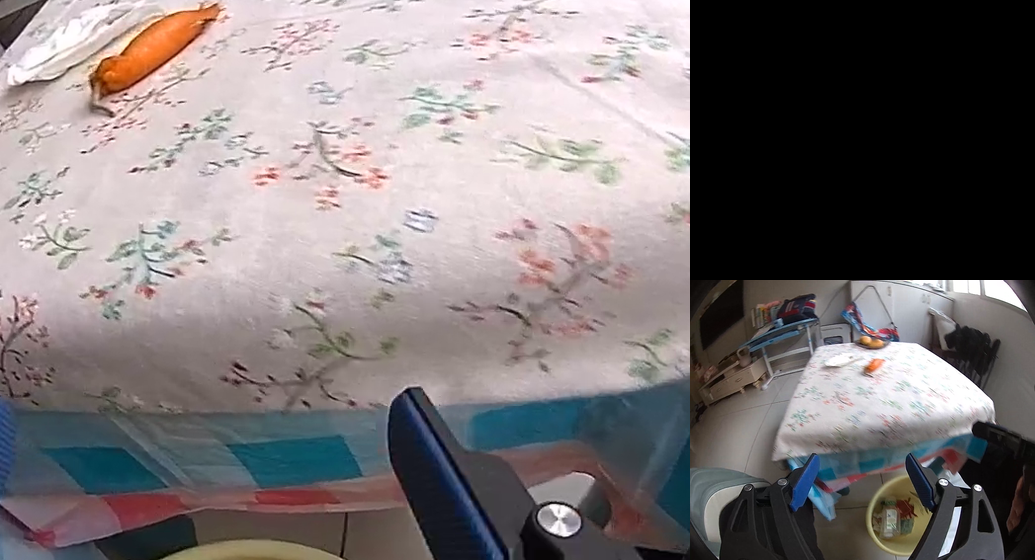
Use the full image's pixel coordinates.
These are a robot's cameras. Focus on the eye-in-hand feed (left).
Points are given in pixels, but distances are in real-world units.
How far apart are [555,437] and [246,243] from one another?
0.182 m

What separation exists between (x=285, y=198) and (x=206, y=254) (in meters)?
0.036

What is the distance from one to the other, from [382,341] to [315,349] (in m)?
0.022

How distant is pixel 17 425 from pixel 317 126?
0.682 feet

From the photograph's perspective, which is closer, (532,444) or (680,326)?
(680,326)

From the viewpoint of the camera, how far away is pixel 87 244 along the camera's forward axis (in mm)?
227

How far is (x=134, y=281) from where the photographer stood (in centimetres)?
20.3

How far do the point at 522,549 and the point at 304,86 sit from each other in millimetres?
234

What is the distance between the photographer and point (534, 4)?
0.263 meters

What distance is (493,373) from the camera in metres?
0.196

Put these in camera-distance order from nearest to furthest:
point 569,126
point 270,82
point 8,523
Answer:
1. point 569,126
2. point 270,82
3. point 8,523

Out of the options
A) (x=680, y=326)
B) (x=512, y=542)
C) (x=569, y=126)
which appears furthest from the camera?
(x=569, y=126)

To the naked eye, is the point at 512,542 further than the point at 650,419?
No

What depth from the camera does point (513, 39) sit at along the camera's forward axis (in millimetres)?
247

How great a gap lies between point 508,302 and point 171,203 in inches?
5.28

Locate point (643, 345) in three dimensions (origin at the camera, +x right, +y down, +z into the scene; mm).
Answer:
(101, 22, 184)

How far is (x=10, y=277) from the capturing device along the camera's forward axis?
0.732ft

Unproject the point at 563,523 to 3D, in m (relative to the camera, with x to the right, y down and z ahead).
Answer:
(0.033, 0.034, 0.078)

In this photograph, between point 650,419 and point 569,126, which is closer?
point 569,126

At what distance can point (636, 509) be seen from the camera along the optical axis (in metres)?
0.258

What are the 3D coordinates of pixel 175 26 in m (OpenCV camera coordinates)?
(-0.096, -0.152, 0.329)

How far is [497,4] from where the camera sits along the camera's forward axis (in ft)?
0.894

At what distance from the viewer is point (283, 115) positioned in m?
0.255
